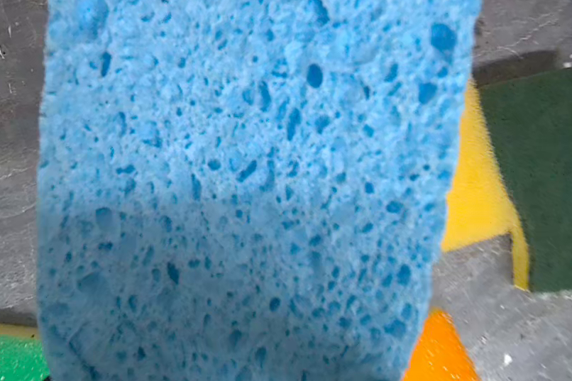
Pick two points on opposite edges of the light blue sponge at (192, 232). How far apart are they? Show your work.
True size: about 6.6 cm
Edge pixels: (39, 219), (437, 254)
Size in pixels = sqrt((437 - 39)^2 + (254 - 219)^2) = 400 px
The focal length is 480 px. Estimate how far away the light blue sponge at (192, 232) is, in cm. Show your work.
Depth = focal length * true size / size in pixels = 480 * 6.6 / 400 = 7.9 cm
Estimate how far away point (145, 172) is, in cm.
7.7
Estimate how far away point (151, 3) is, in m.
0.075
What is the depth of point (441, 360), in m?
0.253
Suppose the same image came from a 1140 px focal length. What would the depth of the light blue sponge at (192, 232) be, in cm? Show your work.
Depth = focal length * true size / size in pixels = 1140 * 6.6 / 400 = 18.8 cm
